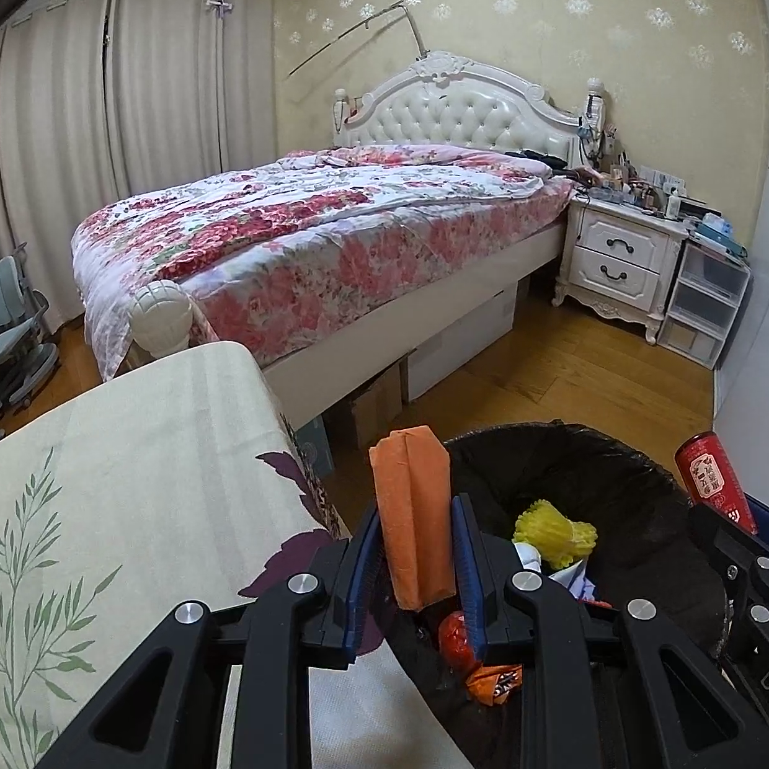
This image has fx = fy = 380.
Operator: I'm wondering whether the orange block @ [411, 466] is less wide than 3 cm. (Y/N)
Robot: Y.
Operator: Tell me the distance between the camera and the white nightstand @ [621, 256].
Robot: 134.5 cm.
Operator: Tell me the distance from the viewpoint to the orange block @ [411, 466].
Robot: 10.7 cm.
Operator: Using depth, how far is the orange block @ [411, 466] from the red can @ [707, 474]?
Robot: 11.9 cm.
